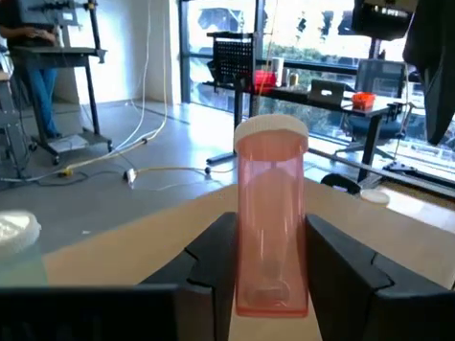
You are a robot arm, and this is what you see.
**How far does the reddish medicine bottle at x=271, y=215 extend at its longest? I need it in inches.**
It measures roughly 2.6in.

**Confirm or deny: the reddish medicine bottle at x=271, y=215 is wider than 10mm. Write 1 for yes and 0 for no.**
1

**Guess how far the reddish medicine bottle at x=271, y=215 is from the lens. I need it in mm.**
99mm or so.

